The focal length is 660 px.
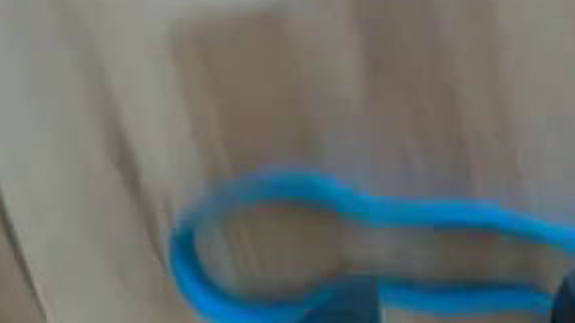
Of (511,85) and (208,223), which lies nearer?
(511,85)

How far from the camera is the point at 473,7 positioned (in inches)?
6.33

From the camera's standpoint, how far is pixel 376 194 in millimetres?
172

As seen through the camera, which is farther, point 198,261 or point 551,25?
point 198,261

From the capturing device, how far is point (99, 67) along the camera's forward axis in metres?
0.181

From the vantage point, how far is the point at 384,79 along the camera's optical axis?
168mm

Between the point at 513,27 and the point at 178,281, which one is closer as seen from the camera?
the point at 513,27

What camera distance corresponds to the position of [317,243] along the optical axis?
0.582 feet

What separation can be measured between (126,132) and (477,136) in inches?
3.61

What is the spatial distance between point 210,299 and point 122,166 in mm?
42

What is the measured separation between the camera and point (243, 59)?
6.84 inches

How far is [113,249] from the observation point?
0.616ft

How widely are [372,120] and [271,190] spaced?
33 millimetres

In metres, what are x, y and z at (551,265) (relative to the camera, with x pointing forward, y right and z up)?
(0.167, 0.071, -0.028)

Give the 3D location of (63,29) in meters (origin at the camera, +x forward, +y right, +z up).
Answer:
(0.181, -0.055, 0.033)

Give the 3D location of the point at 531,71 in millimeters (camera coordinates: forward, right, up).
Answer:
(160, 62, 23)

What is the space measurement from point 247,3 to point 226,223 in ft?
0.188

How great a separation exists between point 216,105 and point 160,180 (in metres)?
0.025

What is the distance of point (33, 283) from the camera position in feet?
0.635

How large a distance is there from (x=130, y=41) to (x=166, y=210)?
4.5 centimetres

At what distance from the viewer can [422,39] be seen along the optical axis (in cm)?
16.4
